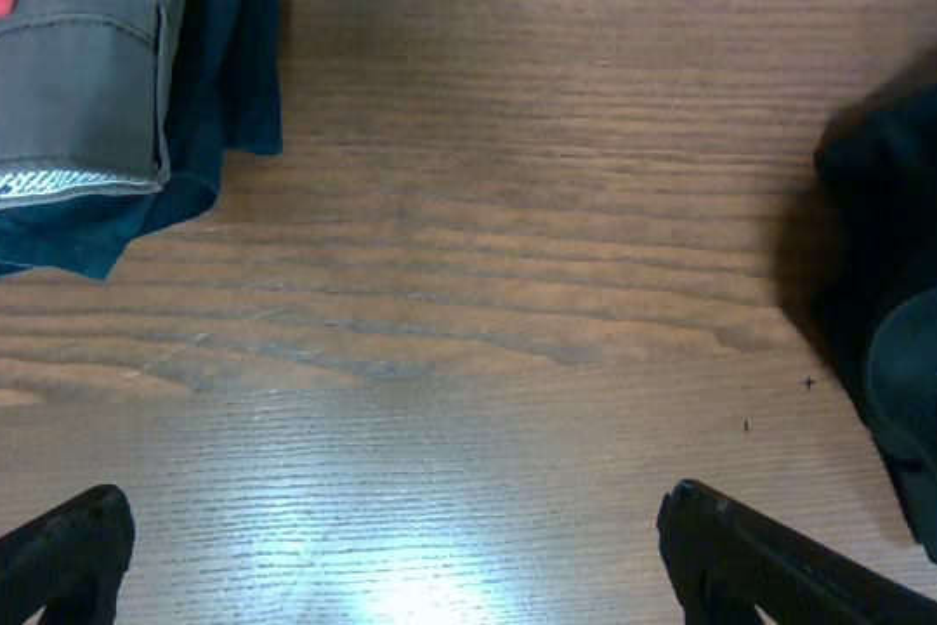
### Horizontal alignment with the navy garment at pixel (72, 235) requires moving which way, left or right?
Left!

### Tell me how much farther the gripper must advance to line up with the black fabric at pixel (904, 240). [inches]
6.7 in forward.

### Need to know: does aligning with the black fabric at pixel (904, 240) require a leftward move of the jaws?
no

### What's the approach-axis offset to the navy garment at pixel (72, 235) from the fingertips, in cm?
Around 10.3 cm to go.

